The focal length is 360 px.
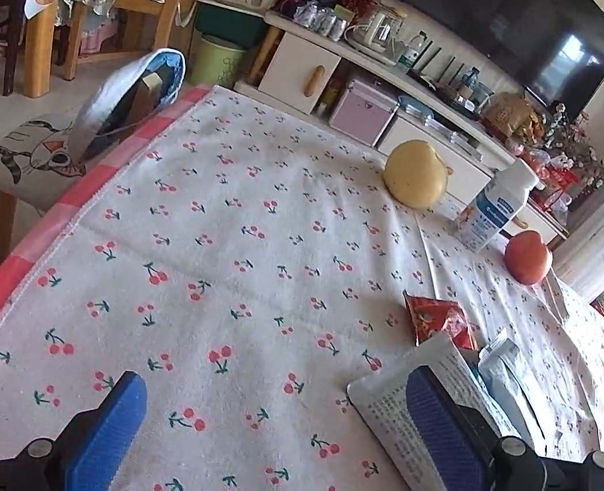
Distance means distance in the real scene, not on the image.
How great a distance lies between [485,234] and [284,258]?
0.976 ft

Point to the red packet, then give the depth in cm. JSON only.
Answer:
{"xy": [437, 318], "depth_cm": 26.6}

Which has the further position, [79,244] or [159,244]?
[159,244]

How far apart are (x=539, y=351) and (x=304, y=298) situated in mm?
333

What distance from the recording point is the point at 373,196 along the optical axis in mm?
393

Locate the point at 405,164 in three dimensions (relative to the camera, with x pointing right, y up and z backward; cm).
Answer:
(12.1, 9.5, -39.5)

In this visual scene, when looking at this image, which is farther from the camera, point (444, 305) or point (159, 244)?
point (444, 305)

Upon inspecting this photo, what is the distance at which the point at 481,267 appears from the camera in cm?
41.3

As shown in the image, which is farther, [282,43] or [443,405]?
[282,43]

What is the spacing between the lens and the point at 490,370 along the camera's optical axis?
0.836 ft

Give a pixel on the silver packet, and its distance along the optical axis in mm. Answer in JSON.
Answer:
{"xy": [396, 431], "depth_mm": 188}

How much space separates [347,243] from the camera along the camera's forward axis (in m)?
0.315

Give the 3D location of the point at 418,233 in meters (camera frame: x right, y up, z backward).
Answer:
(0.135, 0.016, -0.394)

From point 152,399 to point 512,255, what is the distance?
0.487m

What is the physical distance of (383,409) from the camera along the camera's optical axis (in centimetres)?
19.8

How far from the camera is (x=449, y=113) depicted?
1.340 metres

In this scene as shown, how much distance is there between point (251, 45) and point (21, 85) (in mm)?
980

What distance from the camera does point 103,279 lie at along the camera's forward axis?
0.606 feet

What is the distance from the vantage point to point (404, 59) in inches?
55.44

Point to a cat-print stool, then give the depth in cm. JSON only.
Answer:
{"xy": [32, 159], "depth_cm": 45.5}
